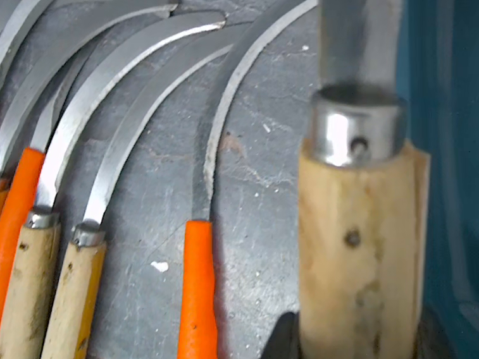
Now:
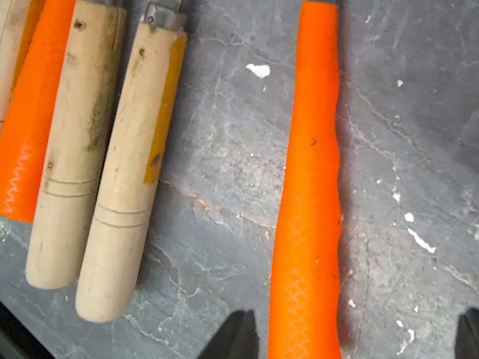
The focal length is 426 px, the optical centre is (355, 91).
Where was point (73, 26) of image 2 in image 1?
[19, 247]
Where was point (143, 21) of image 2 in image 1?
[72, 240]
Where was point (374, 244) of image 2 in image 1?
out of view
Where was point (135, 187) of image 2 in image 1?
out of view
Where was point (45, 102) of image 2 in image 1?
out of view
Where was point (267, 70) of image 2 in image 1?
[166, 266]
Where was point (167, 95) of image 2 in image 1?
[91, 294]
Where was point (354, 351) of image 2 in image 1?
out of view
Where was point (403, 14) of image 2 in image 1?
[257, 225]
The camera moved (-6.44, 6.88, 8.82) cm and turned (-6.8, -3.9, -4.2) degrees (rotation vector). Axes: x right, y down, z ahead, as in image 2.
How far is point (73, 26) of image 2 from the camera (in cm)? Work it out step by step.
In image 1: (19, 247)
Lens distortion: small, but non-square pixels can throw off triangulation
Depth ≈ 18.9 cm
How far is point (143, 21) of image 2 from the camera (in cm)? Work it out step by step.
In image 1: (72, 240)
Lens distortion: small, but non-square pixels can throw off triangulation
Depth ≈ 18.4 cm
